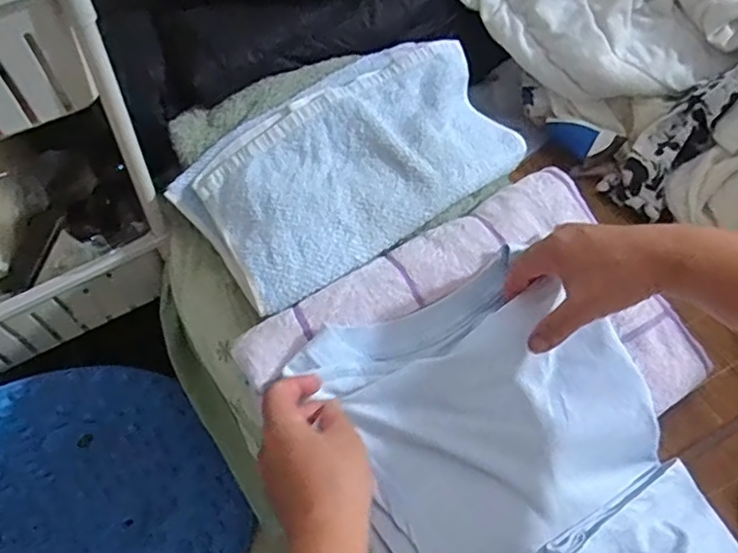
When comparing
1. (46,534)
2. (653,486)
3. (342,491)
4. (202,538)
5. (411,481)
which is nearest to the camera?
(342,491)

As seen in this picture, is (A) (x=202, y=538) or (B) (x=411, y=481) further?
(A) (x=202, y=538)

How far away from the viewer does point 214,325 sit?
598mm

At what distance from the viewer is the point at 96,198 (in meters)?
0.61

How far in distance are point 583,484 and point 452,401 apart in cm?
11.8

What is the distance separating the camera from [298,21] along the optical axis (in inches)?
23.19

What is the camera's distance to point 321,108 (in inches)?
22.60

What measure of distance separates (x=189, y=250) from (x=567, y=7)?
465mm

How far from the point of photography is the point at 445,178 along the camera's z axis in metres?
0.55

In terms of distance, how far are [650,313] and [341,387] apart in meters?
0.27

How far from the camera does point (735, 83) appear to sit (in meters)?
0.58

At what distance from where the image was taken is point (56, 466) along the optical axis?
71.3cm

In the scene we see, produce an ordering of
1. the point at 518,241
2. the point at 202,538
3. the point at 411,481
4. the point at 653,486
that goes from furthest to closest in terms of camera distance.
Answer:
the point at 202,538 > the point at 518,241 > the point at 653,486 > the point at 411,481

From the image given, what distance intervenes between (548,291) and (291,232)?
218 millimetres

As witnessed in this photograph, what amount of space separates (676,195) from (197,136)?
47.6cm

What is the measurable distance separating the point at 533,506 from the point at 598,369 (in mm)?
120

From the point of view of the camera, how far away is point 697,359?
0.51m

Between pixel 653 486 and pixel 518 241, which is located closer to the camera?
pixel 653 486

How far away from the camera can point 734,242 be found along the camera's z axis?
0.36 metres

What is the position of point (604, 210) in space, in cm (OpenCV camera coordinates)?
(25.5, -7.1, 65.4)

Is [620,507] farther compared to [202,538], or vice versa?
[202,538]

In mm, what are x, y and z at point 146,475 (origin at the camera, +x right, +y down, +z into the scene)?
(-291, 261, 795)

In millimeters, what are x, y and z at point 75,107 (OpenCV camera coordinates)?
(-235, -135, 486)
